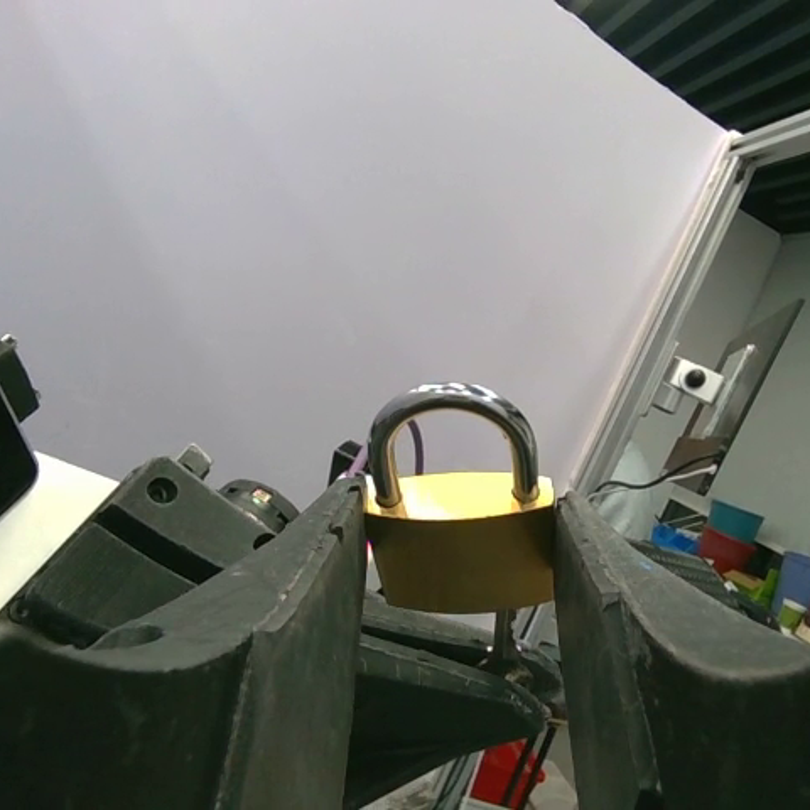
- Width across the brass padlock, please. (Unit: millimeters)
- around 35 millimetres
